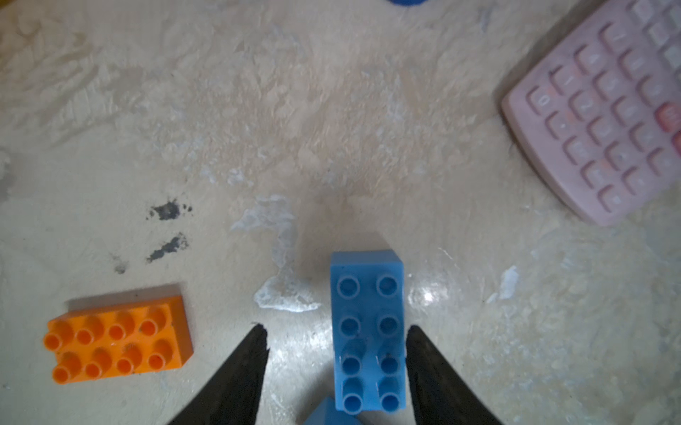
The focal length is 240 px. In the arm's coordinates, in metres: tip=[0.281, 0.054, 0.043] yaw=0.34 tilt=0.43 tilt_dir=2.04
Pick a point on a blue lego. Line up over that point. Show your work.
Blue lego: pixel (367, 275)
Spot straight below the gripper: (334, 334)
Error right in the picture ≈ 0.014 m
Error up in the picture ≈ 0.025 m
Picture right, in the arm's axes = (cos(yaw), sin(yaw)) = (cos(0.34), sin(0.34)) = (0.943, 0.333)
Picture up, in the arm's axes = (-sin(yaw), cos(yaw)) = (-0.333, 0.943)
Move = error right × picture right + error up × picture up = 0.014 × (0.943, 0.333) + 0.025 × (-0.333, 0.943) = (0.005, 0.028) m
Target = tip + move = (0.281, 0.054) + (0.005, 0.028) = (0.286, 0.082) m
Length of the move = √(0.005² + 0.028²) = 0.028 m
Lined up before moving (within 0.02 m)? 0.028 ≥ 0.02, so no
